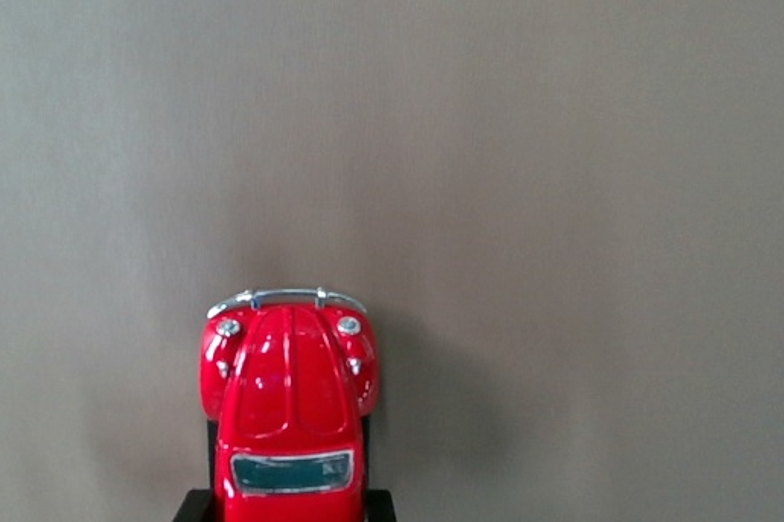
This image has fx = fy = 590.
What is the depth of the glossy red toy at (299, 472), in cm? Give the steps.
Real size: about 3.5 cm
Endpoints: (213, 472), (364, 472)
Size in the image = 364 - 213 = 151 px
Depth = focal length * real size / size in the image = 590 * 3.5 / 151 = 13.7 cm
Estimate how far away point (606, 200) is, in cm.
15.8
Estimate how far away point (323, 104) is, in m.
0.15
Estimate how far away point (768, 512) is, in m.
0.18
